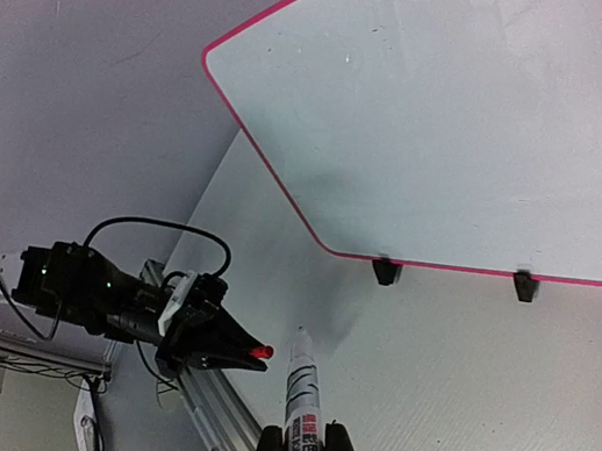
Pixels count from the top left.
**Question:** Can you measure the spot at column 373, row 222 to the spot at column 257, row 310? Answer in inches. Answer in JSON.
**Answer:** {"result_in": 10.4}

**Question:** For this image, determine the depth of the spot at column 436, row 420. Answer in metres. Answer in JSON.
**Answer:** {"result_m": 0.337}

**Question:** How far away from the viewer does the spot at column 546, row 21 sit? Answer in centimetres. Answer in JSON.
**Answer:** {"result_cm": 15.9}

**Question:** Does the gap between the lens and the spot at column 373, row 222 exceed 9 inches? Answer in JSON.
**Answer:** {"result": true}

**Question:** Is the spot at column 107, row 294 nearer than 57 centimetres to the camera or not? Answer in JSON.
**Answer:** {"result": true}

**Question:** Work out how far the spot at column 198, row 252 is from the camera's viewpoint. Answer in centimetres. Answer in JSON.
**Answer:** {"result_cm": 76.5}

